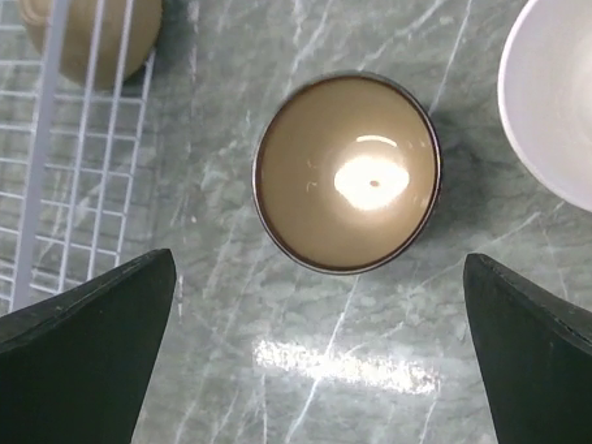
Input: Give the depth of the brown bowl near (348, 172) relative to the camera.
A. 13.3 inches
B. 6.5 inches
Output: A
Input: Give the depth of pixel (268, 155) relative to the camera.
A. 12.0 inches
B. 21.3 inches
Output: A
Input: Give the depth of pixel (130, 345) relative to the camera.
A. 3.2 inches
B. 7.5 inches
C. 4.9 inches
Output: C
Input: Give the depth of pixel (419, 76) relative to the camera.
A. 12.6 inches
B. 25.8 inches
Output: A
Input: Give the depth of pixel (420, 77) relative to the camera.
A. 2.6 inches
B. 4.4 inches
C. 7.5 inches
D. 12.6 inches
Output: D
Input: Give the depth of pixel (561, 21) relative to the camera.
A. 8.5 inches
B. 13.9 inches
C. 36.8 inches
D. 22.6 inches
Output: A
